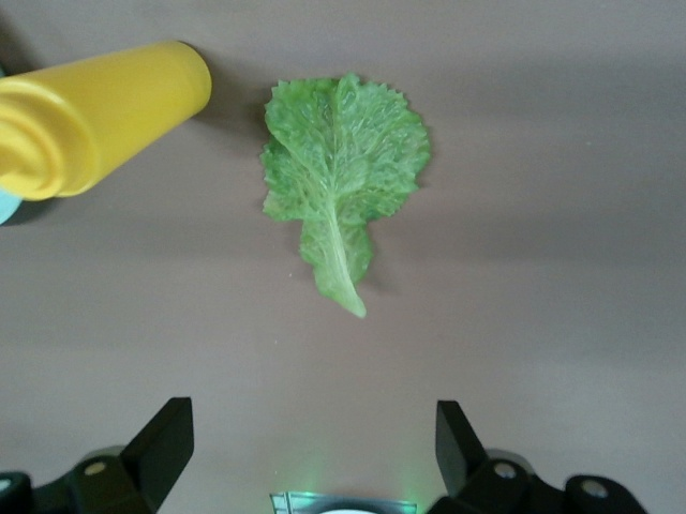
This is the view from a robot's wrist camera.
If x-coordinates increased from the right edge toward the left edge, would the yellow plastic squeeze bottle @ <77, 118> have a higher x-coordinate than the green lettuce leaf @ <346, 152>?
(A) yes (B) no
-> (A)
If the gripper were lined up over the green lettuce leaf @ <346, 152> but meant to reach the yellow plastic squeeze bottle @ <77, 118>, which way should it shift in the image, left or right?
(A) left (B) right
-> (A)
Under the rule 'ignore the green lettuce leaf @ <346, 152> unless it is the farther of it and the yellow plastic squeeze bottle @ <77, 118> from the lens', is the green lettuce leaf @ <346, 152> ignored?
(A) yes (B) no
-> (B)
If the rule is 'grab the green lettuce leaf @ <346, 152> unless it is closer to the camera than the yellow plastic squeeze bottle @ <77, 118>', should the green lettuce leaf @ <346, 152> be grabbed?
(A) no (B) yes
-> (B)
